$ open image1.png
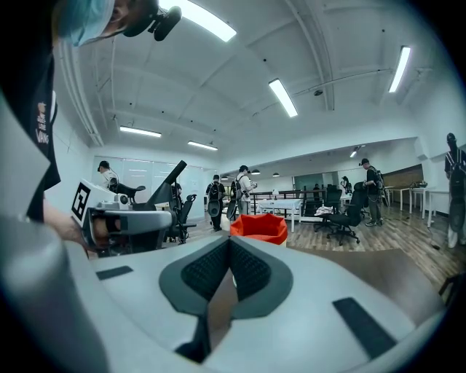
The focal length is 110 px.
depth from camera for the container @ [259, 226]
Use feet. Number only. 1.3
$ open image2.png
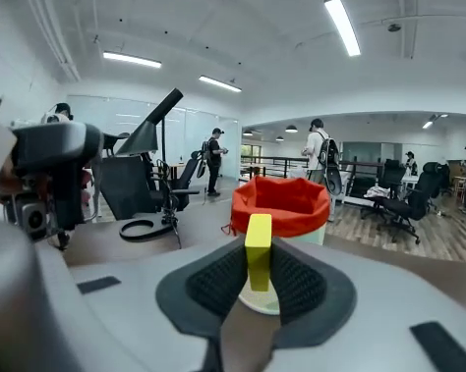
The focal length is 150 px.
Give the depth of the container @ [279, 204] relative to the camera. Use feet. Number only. 1.1
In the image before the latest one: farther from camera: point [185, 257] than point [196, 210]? No
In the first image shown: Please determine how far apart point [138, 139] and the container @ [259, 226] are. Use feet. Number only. 16.5
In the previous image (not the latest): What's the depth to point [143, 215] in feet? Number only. 0.4
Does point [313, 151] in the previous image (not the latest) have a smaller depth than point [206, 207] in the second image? No
